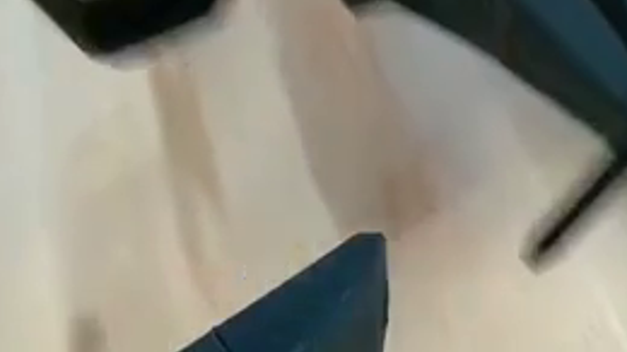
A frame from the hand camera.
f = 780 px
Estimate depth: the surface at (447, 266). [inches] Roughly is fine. 7
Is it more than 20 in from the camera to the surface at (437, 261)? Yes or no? No.
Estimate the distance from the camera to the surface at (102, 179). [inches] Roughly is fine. 10
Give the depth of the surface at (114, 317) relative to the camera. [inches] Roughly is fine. 9
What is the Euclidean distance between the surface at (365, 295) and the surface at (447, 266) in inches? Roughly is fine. 4
